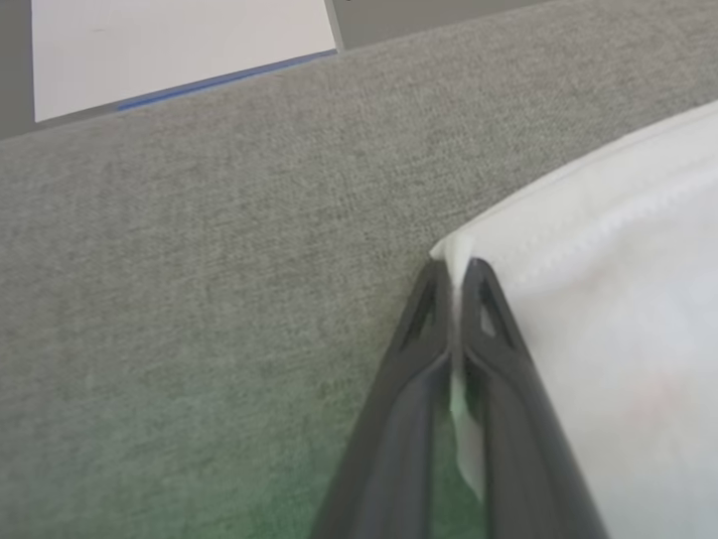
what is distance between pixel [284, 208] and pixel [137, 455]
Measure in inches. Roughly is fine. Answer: approx. 2 inches
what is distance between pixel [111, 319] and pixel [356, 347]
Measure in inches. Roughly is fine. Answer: approx. 2 inches
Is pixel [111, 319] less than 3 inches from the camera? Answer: no
